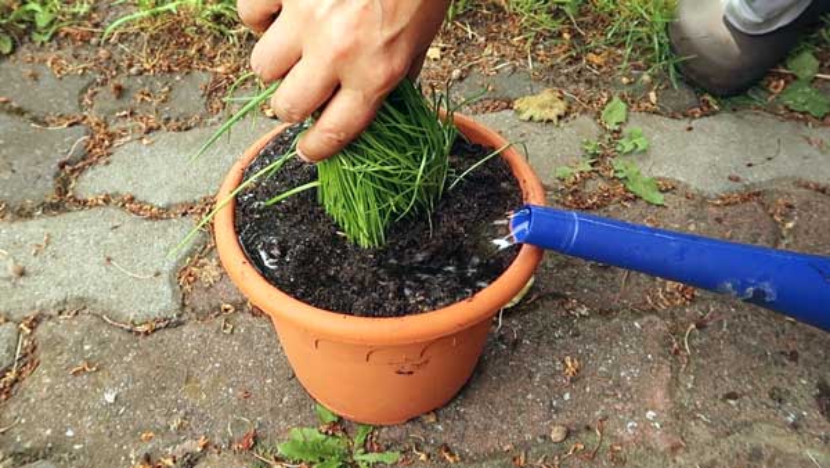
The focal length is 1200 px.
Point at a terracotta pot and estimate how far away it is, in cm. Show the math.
Position in the image: (381, 345)
Edges: (278, 331), (524, 284)
Size in pixels = sqrt((524 - 278)^2 + (331 - 284)^2) = 250 px
Real size: about 14.8 cm
Distance = focal length * real size / size in pixels = 1200 * 14.8 / 250 = 71.0 cm
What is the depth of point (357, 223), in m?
0.708
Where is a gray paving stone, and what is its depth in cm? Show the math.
Position in the image: (170, 165)
Edges: (75, 191), (274, 123)
Size in pixels = sqrt((274 - 75)^2 + (191 - 123)^2) = 210 px
Real size: about 16.5 cm
Distance = focal length * real size / size in pixels = 1200 * 16.5 / 210 = 94.3 cm
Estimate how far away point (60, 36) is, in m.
1.057
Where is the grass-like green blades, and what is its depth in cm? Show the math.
Position in the image: (371, 166)
Edges: (172, 252), (451, 144)
Size in pixels = sqrt((451 - 172)^2 + (252 - 144)^2) = 299 px
Real size: about 17.3 cm
Distance = focal length * real size / size in pixels = 1200 * 17.3 / 299 = 69.4 cm
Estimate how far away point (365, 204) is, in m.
0.694
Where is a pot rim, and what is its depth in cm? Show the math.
Position in the image: (376, 324)
Edges: (230, 274), (540, 258)
Size in pixels = sqrt((540 - 230)^2 + (274 - 258)^2) = 310 px
Real size: about 17.4 cm
Distance = focal length * real size / size in pixels = 1200 * 17.4 / 310 = 67.4 cm
